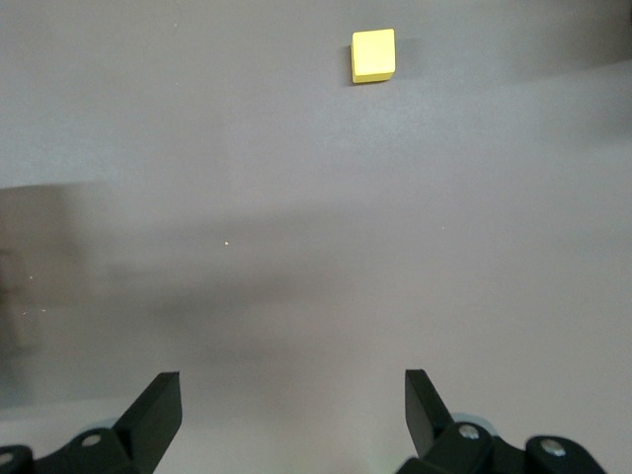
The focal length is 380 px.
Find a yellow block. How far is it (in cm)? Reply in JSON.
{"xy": [371, 46], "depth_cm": 45.7}
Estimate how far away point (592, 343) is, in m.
0.565
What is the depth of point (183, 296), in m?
0.577
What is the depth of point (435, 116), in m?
0.511
